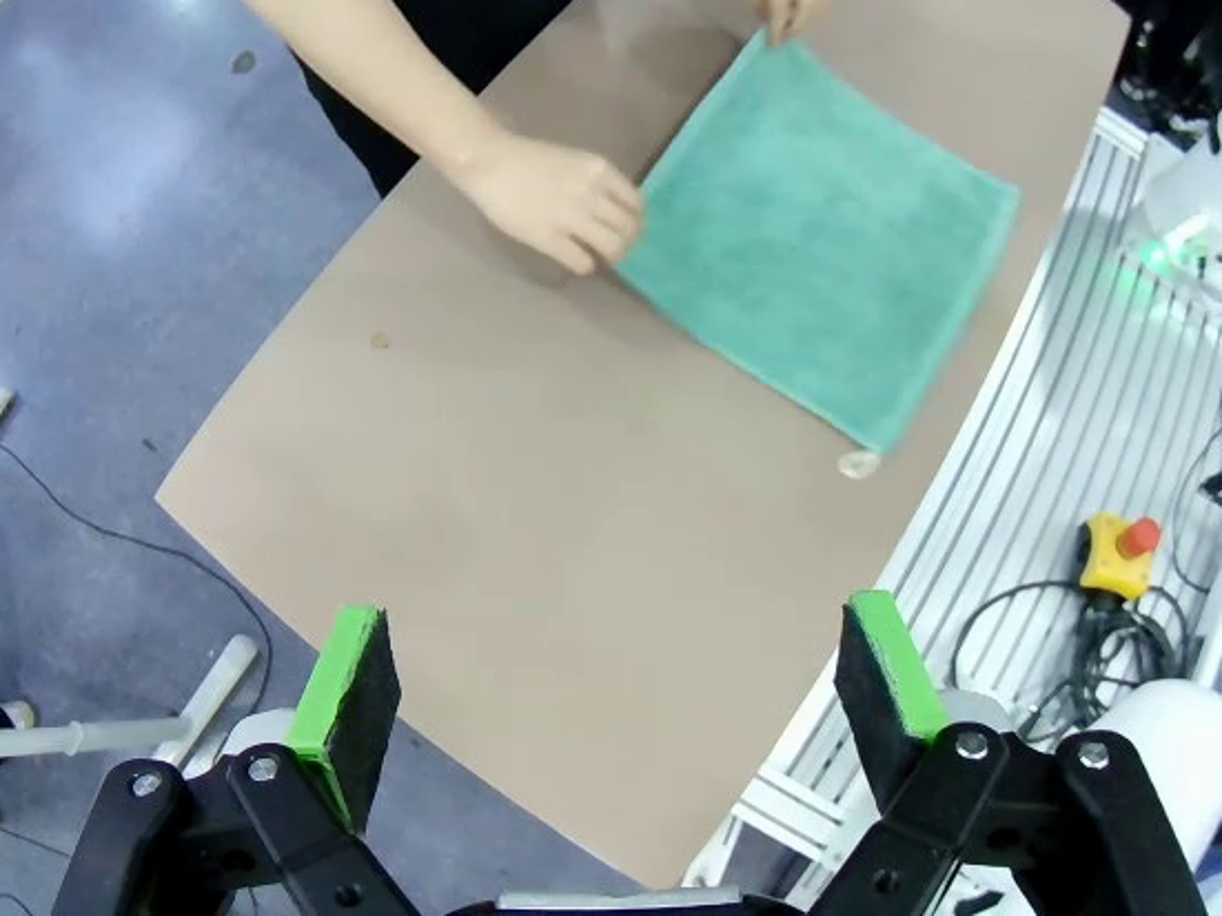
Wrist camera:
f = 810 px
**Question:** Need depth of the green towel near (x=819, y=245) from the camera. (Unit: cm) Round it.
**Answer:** around 76 cm

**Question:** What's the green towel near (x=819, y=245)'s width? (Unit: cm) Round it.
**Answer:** around 34 cm

